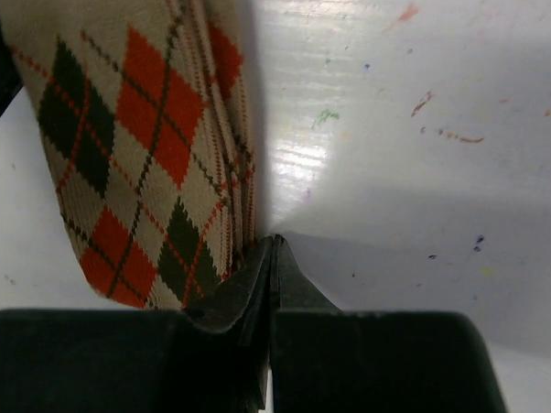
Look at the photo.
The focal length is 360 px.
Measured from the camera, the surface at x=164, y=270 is 6.2in away.
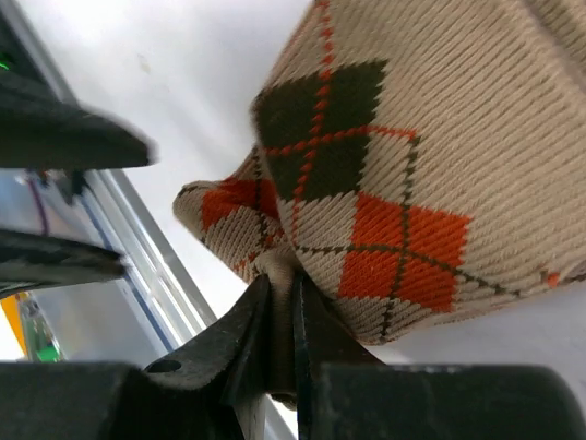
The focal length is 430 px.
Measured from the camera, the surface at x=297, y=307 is 4.4in away.
